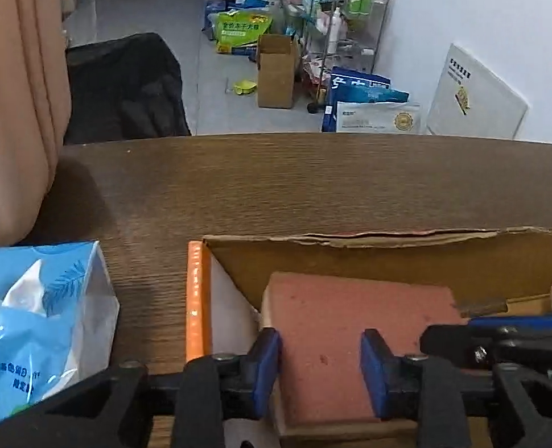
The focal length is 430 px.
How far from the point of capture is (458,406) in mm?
73

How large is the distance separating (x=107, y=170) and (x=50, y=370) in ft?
0.68

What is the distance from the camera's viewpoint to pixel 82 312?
16.4 cm

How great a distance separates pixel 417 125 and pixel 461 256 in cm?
133.5

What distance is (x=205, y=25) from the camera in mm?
2649

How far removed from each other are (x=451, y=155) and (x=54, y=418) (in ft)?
1.28

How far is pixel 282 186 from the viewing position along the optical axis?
320 millimetres

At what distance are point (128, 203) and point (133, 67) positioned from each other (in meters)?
0.65

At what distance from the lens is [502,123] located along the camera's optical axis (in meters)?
1.01

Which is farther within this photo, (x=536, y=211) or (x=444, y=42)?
(x=444, y=42)

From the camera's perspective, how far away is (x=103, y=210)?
287 millimetres

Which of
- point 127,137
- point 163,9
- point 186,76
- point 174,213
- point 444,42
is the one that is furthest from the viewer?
point 163,9

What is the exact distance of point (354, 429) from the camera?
0.424 ft

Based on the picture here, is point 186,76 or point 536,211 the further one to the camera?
point 186,76

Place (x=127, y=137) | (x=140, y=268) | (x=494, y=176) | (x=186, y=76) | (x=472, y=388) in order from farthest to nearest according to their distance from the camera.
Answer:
(x=186, y=76)
(x=127, y=137)
(x=494, y=176)
(x=140, y=268)
(x=472, y=388)

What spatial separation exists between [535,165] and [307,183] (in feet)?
0.85

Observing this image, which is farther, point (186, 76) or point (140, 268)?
point (186, 76)

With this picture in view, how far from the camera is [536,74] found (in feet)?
2.85

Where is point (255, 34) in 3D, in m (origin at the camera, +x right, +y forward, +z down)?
(-0.137, 2.303, -1.097)

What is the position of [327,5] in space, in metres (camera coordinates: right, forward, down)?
(0.211, 1.736, -0.989)

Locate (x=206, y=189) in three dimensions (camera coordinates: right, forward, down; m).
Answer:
(-0.051, 0.311, -0.026)

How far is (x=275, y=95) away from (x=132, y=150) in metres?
1.65

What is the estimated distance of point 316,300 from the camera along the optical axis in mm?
167
